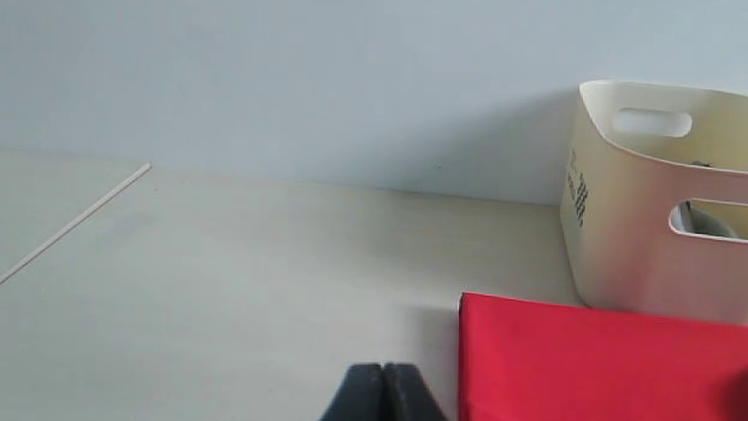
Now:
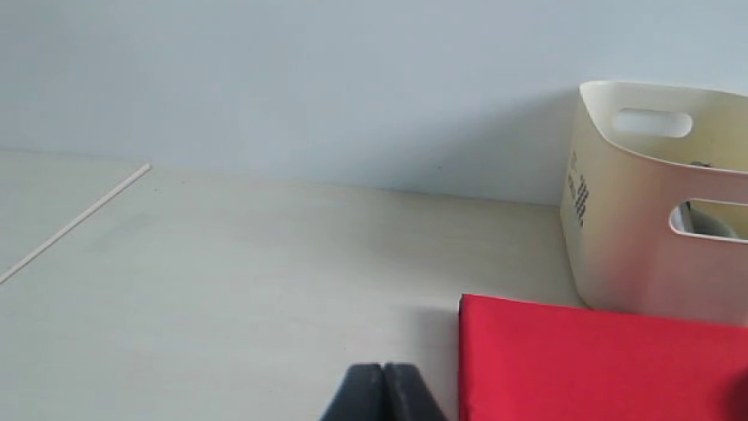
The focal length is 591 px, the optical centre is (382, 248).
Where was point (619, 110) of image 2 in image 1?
[619, 110]
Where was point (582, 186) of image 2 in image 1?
[581, 186]
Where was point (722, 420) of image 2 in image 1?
[721, 418]
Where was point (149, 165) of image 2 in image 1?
[150, 165]
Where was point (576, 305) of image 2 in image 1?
[575, 304]
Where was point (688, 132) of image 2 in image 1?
[688, 131]
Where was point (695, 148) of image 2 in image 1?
[695, 148]
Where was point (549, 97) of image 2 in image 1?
[549, 97]
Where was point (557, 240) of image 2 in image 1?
[556, 240]
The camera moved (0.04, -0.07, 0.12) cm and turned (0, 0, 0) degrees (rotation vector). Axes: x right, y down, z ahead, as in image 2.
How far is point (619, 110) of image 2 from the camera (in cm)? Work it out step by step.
In image 1: (619, 110)
Lens distortion: small
Corrected for the turn = (619, 110) rotated by (0, 0, 0) degrees = (619, 110)
Shift in x = 619 - 619 = 0 px, too small to triangulate
Depth by eye: about 61.5 cm
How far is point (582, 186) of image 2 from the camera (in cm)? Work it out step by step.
In image 1: (581, 186)
Lens distortion: small
Corrected for the turn = (581, 186) rotated by (0, 0, 0) degrees = (581, 186)
Shift in x = 581 - 582 = -1 px, too small to triangulate
Depth by eye: about 51.6 cm
